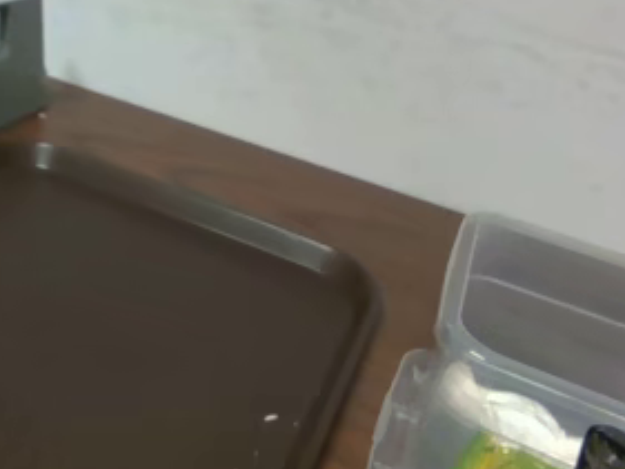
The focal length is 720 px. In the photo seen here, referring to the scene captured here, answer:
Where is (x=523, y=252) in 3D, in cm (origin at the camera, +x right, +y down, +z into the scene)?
(10.1, 0.9, 36.9)

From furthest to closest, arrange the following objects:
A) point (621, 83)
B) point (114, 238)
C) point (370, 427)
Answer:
point (621, 83), point (114, 238), point (370, 427)

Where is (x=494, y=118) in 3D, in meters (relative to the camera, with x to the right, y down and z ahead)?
(0.140, -0.090, 0.589)

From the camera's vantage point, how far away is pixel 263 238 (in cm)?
49.0

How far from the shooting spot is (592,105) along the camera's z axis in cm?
56.7

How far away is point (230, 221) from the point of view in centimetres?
49.4

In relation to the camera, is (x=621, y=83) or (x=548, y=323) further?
(x=621, y=83)

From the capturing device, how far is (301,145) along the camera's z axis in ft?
2.091

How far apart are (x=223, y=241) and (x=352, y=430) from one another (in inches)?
6.73

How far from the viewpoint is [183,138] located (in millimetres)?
618

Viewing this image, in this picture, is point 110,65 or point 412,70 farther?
point 110,65

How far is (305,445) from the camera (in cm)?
34.6

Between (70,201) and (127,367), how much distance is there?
166 millimetres

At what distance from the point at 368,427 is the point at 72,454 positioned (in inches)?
5.73

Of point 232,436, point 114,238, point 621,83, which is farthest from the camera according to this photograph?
point 621,83

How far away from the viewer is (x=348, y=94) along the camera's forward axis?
609 mm

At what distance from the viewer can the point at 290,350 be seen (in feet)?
1.324

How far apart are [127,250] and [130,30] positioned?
27.7 cm

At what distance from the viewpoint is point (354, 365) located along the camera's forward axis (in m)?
0.402

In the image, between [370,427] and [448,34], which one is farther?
[448,34]

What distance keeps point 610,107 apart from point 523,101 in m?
0.060

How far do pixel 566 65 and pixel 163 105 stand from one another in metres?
0.336

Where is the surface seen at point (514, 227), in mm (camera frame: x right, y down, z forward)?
(96, -3, 369)
